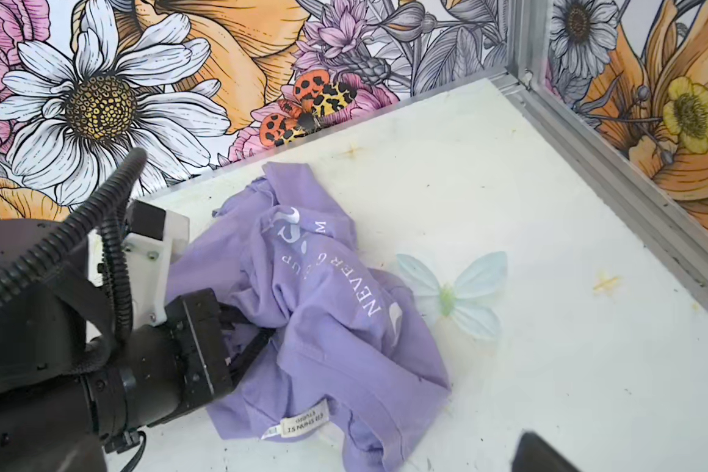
> Under 90 millimeters from my fingertips to the cloth at (x=353, y=355)?
(A) Yes (B) No
(B)
